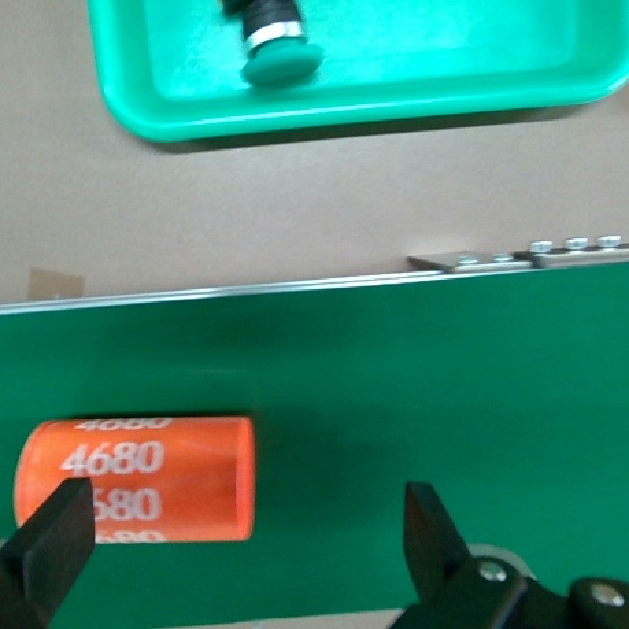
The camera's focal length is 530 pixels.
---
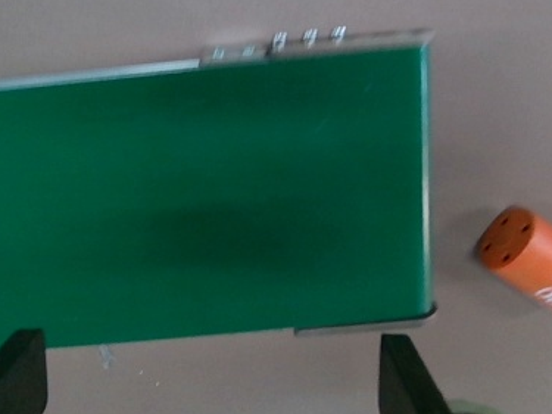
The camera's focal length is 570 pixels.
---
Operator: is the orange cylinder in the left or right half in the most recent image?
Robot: right
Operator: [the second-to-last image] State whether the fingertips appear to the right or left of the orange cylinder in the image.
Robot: right
